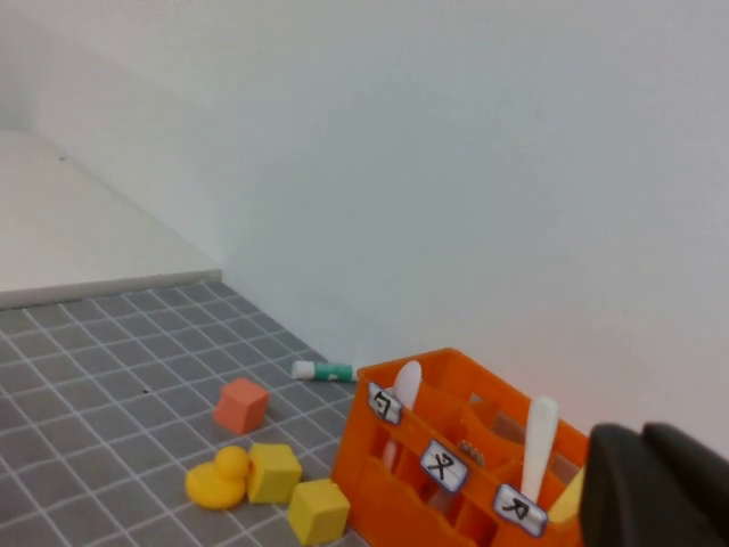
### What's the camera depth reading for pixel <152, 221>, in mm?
1043 millimetres

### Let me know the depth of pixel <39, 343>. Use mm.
710 millimetres

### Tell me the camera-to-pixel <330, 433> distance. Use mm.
688 millimetres

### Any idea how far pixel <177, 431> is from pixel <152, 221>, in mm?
488 millimetres

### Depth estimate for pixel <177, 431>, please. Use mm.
638 millimetres

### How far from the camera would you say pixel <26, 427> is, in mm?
596 millimetres

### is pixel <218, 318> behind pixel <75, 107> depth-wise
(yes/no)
No

